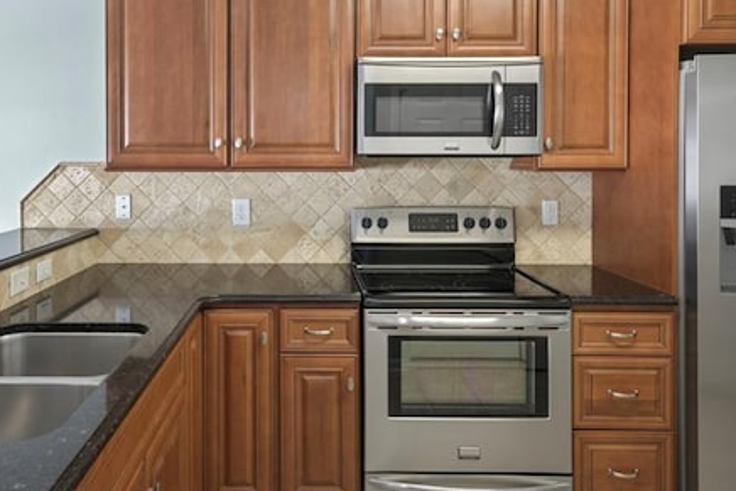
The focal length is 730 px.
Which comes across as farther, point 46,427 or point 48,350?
point 48,350

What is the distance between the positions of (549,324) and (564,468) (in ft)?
1.68

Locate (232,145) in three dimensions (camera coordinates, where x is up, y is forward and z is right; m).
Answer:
(0.40, 2.86, -0.54)

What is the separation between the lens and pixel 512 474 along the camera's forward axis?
2.66 meters

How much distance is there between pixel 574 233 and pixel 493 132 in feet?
2.61

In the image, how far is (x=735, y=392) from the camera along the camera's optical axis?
2.57m

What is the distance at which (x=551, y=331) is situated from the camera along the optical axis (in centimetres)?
263

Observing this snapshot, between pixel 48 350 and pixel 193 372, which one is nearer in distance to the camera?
pixel 48 350

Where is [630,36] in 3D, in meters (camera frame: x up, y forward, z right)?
(0.81, 2.91, 1.01)

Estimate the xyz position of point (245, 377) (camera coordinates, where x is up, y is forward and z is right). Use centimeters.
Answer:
(-48, 264, -45)

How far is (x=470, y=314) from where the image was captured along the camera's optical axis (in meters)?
2.62

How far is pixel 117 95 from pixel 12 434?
158 centimetres

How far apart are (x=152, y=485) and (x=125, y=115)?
1.56 m

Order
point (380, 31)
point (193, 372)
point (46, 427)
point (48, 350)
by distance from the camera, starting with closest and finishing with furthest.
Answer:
point (46, 427)
point (48, 350)
point (193, 372)
point (380, 31)

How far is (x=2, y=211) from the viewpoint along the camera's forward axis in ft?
10.5

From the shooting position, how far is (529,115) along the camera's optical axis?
2869mm

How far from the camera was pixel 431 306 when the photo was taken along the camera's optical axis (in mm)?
2604

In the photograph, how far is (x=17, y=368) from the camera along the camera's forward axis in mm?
2003

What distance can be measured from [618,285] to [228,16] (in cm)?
182

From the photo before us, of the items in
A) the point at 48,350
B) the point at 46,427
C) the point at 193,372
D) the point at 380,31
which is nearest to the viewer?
the point at 46,427

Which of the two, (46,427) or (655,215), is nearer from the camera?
(46,427)

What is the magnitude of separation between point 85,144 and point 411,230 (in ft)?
4.99

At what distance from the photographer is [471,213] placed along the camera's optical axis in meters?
3.25
